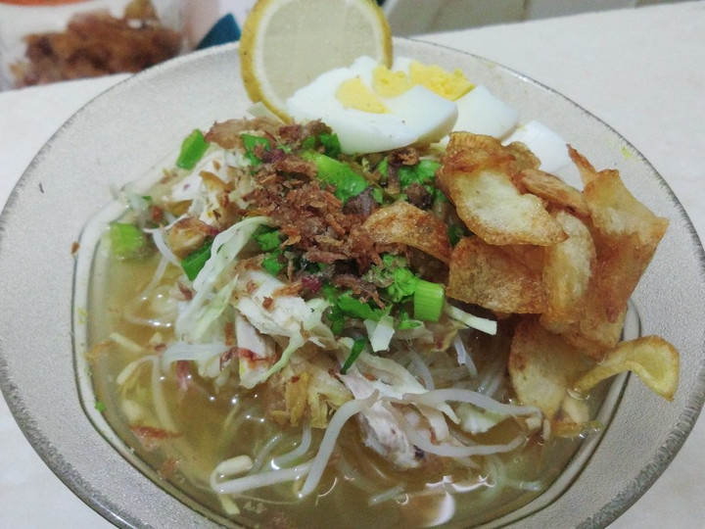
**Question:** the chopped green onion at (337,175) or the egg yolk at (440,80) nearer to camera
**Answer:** the chopped green onion

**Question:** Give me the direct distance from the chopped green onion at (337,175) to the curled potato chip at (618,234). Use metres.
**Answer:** around 0.084 metres

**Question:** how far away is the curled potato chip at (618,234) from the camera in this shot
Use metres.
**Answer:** around 0.240 metres

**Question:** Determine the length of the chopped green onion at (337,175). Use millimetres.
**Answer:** around 21 millimetres

